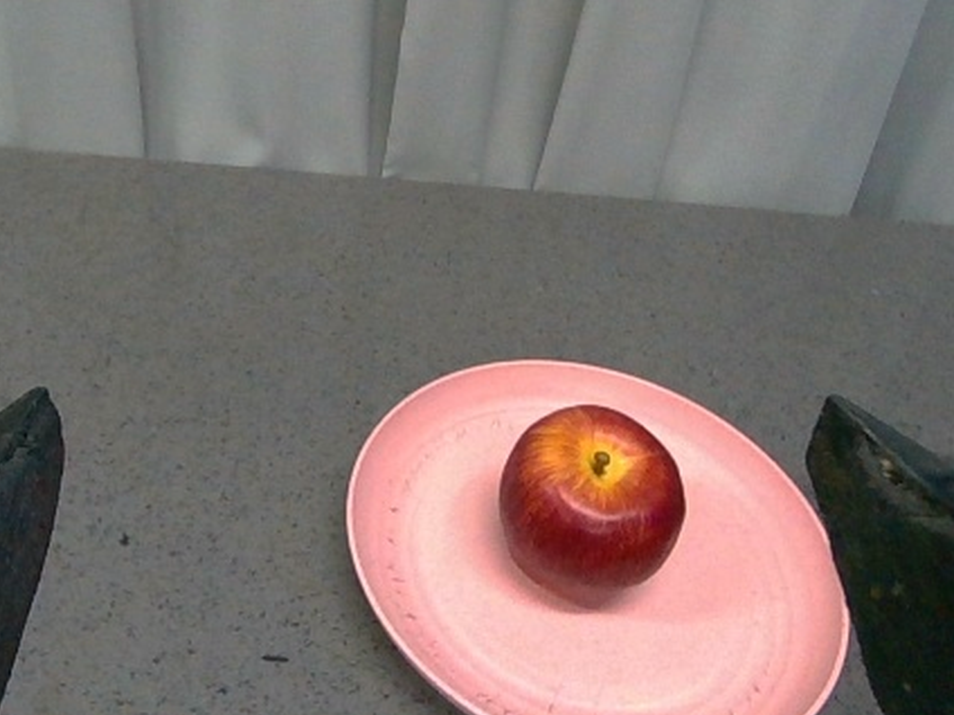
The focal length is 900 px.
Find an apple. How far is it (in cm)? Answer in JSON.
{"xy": [595, 502], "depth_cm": 37.2}
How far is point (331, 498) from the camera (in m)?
0.457
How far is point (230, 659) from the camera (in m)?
0.380
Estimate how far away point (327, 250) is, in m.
0.654
